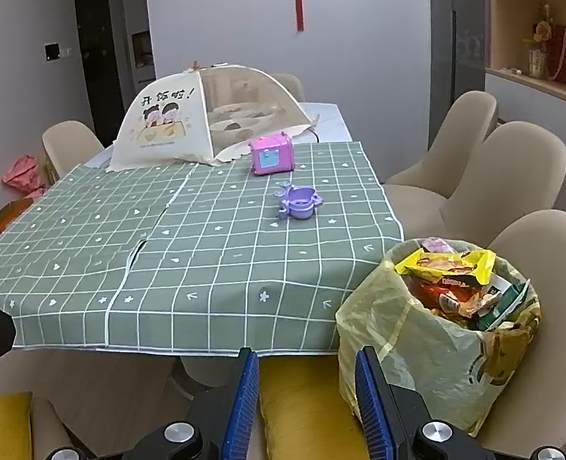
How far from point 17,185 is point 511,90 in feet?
9.993

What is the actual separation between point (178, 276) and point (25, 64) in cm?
308.1

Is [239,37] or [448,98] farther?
[239,37]

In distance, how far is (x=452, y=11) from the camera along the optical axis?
168.8cm

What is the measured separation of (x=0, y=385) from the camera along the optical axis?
4.306ft

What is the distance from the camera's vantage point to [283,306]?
0.522m

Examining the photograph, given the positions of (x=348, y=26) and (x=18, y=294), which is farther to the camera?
(x=348, y=26)

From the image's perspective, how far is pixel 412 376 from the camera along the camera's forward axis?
0.368 meters

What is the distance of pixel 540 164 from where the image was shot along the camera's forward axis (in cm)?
73.8

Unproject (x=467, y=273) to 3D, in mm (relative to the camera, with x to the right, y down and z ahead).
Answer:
(208, 47, 400)

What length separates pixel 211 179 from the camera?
888 mm

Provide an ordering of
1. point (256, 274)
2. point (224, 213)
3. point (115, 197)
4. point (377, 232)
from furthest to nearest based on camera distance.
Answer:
1. point (115, 197)
2. point (224, 213)
3. point (377, 232)
4. point (256, 274)

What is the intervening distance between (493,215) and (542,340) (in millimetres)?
651

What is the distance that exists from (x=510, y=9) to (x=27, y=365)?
268.9 centimetres

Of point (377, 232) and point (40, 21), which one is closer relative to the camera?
point (377, 232)

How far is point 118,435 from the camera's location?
1.142 meters

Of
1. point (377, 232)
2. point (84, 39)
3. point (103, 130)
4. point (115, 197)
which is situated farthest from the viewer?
point (103, 130)

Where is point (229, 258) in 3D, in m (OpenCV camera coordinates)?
(-0.081, 0.043, 0.579)

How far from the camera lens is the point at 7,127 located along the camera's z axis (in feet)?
7.592

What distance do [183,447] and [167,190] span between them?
32.95 inches

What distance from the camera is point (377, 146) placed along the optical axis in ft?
8.300

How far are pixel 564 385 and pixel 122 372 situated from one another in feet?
5.058

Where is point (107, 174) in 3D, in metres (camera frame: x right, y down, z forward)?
(-0.515, -0.169, 1.041)
